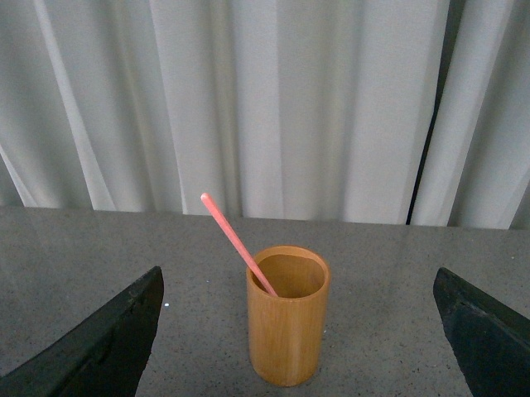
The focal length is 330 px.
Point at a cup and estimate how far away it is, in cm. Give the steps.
Location: (286, 322)
Opposite edges: (248, 315), (325, 315)
Size in the image = 325 - 248 = 77 px
True size ≈ 7.5 cm
Depth = focal length × true size / size in the image = 330 × 7.5 / 77 = 32.1 cm
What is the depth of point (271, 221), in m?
0.64
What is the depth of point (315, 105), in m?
0.54
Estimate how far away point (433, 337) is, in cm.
40.4
